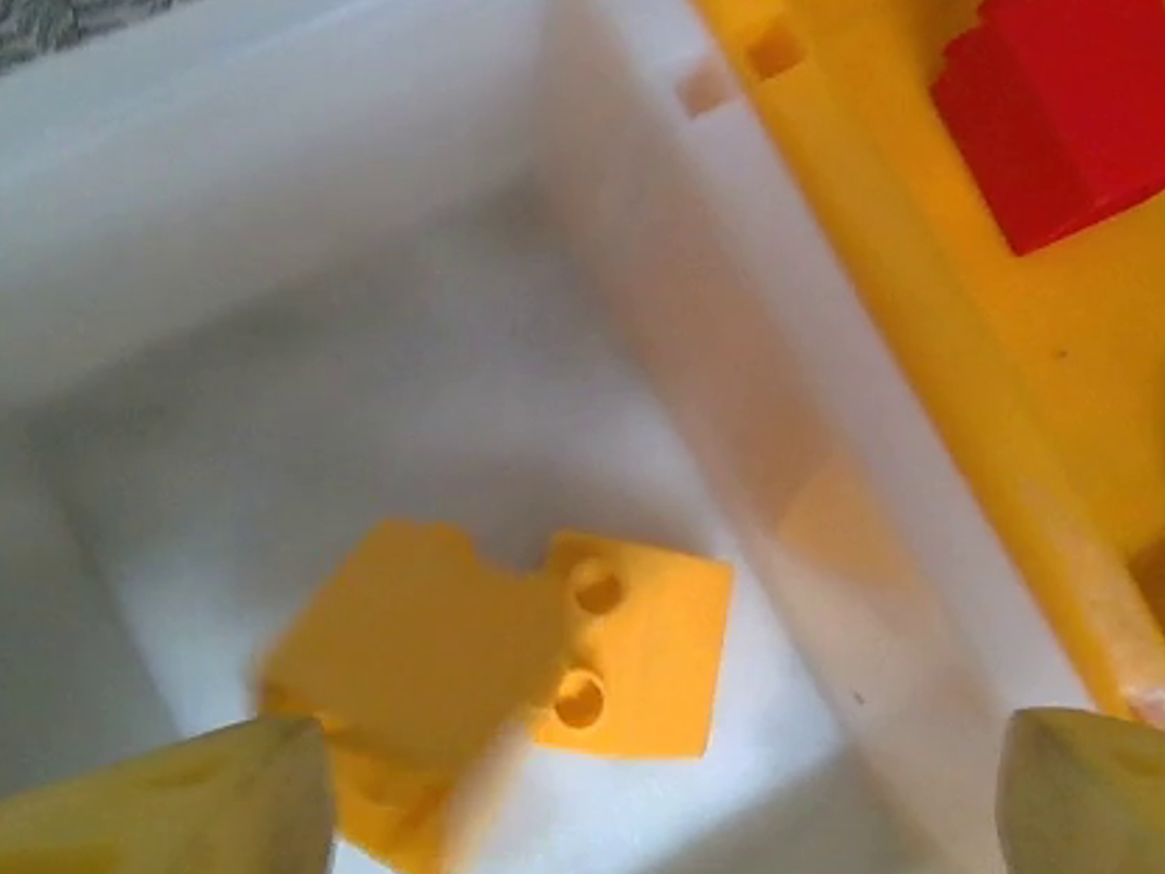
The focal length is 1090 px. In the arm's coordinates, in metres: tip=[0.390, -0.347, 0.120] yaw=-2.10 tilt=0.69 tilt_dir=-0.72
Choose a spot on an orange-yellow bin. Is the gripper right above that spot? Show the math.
Orange-yellow bin: at (861, 224)
Where the gripper would land: (592, 699)
Error right in the image ≈ 0.027 m
Error up in the image ≈ 0.057 m
Image right, in the arm's axes = (cos(yaw), sin(yaw)) = (cos(-2.10), sin(-2.10)) = (-0.505, -0.863)
Image up, in the arm's axes = (-sin(yaw), cos(yaw)) = (0.863, -0.505)
Move = error right × image right + error up × image up = 0.027 × (-0.505, -0.863) + 0.057 × (0.863, -0.505) = (0.036, -0.052) m
Target = tip + move = (0.390, -0.347) + (0.036, -0.052) = (0.426, -0.399) m
Length of the move = √(0.036² + (-0.052)²) = 0.063 m
Lined up (within 0.02 m)? 0.063 ≥ 0.02, so no
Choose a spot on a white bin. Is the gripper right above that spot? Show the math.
White bin: at (191, 224)
Where the gripper would land: (592, 699)
Error right in the image ≈ -0.057 m
Error up in the image ≈ 0.066 m
Image right, in the arm's axes = (cos(yaw), sin(yaw)) = (cos(-2.10), sin(-2.10)) = (-0.505, -0.863)
Image up, in the arm's axes = (-sin(yaw), cos(yaw)) = (0.863, -0.505)
Move = error right × image right + error up × image up = -0.057 × (-0.505, -0.863) + 0.066 × (0.863, -0.505) = (0.086, 0.016) m
Target = tip + move = (0.390, -0.347) + (0.086, 0.016) = (0.476, -0.331) m
Length of the move = √(0.086² + 0.016²) = 0.087 m
Lined up (within 0.02 m)? 0.087 ≥ 0.02, so no
